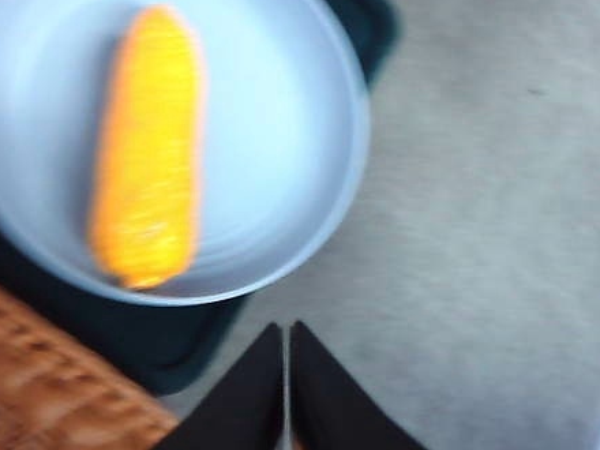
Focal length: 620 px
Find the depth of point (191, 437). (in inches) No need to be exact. 3 inches
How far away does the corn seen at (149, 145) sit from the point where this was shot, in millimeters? 279 millimeters
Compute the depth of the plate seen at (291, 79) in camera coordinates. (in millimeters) 358 millimeters
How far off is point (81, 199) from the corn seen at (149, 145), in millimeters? 58 millimeters
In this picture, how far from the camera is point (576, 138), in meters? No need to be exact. 0.42 meters
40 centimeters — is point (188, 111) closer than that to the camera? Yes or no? yes
